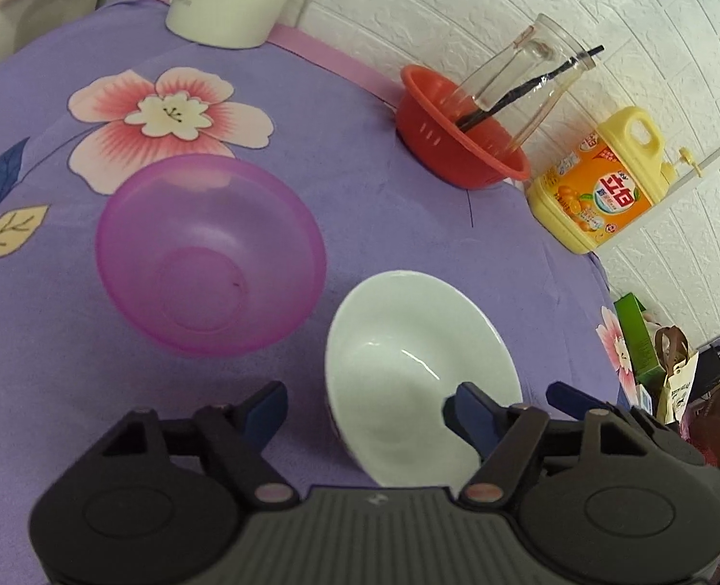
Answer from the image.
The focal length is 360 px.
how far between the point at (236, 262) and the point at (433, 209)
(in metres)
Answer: 0.197
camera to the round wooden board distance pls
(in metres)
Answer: not in frame
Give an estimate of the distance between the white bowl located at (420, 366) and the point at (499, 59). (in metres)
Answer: 0.298
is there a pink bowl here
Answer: yes
